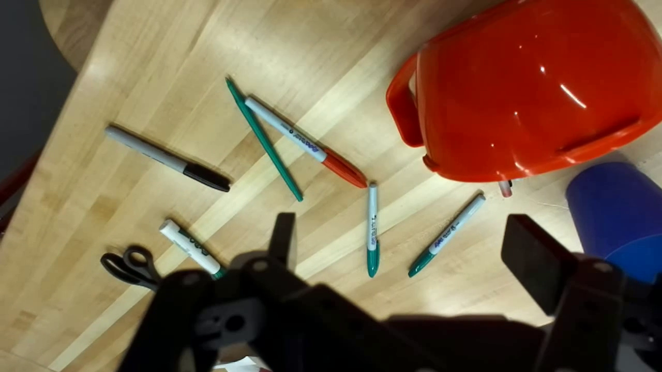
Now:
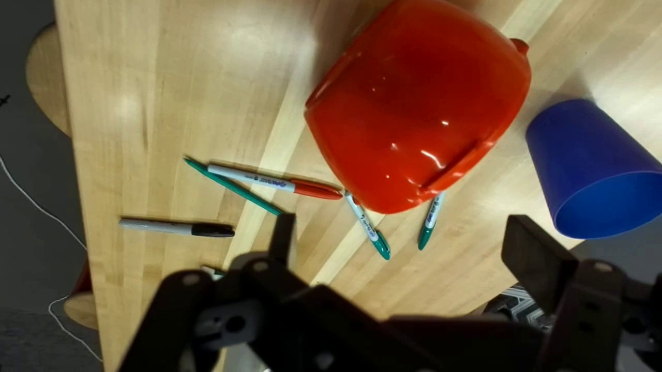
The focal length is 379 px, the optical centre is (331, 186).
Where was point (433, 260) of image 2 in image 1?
[413, 294]
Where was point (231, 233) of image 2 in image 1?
[225, 189]
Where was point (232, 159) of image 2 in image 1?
[276, 100]
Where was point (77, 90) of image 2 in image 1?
out of view
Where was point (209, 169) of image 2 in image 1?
[246, 101]
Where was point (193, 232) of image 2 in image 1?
[185, 171]
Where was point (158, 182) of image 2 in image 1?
[178, 96]
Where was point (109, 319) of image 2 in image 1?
[15, 251]
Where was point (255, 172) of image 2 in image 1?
[291, 125]
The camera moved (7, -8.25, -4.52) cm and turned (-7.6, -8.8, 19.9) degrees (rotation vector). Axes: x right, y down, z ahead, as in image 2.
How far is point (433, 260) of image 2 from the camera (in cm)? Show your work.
Match in image 1: (413, 294)
Lens distortion: small
Corrected for the turn = (413, 294) rotated by (7.6, 8.8, -19.9) degrees = (498, 201)
Parallax in x = 498 − 433 = 65 px
Pixels from centre = 498 − 331 = 167 px
Depth = (focal length × move right − pixels from centre × move ahead) / parallax = (379 × 7 − 167 × (-4.52)) / 65 = (2653 − (-754.84)) / 65 = 3407.84 / 65 = 52.4 cm
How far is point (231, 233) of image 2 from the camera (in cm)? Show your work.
Match in image 1: (225, 189)
Lens distortion: small
Corrected for the turn = (225, 189) rotated by (7.6, 8.8, -19.9) degrees = (283, 165)
Parallax in y = 165 − 233 = -68 px
Pixels from centre = 165 − 186 = -21 px
Depth = (focal length × move down − pixels from centre × move ahead) / parallax = (379 × (-8.25) − (-21) × (-4.52)) / (-68) = (-3126.75 − 94.92) / (-68) = -3221.67 / (-68) = 47.4 cm
